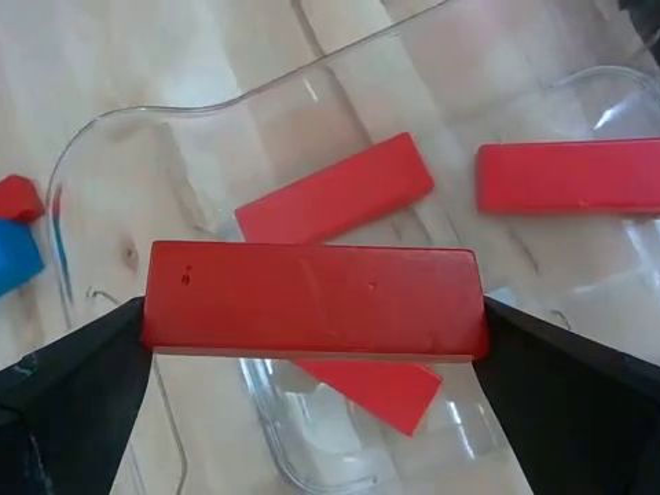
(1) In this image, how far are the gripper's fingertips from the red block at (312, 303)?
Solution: Approximately 1.5 centimeters.
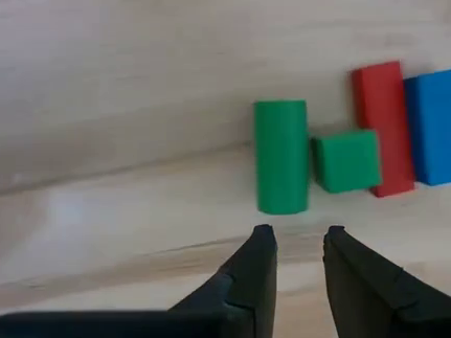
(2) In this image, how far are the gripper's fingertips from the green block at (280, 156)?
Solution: Approximately 7.3 centimeters.
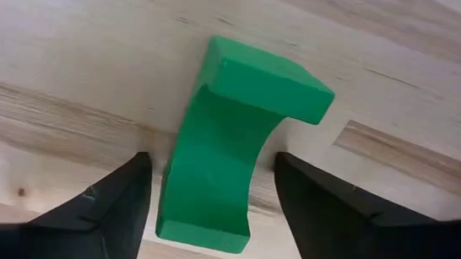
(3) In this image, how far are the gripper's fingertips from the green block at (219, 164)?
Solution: Approximately 2.4 centimeters.
